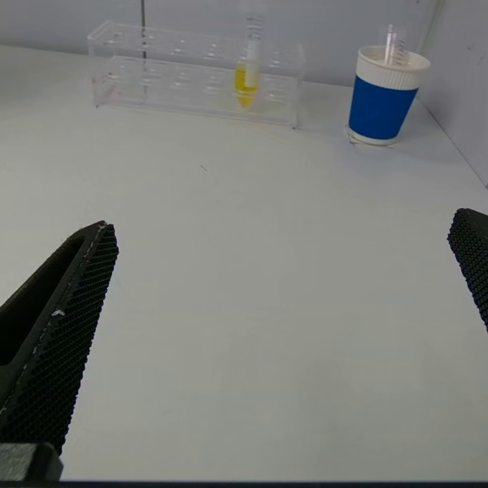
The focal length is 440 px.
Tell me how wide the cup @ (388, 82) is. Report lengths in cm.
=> About 6.3 cm.
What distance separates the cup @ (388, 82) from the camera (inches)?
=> I'd say 17.9 in.
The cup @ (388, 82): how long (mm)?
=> around 89 mm
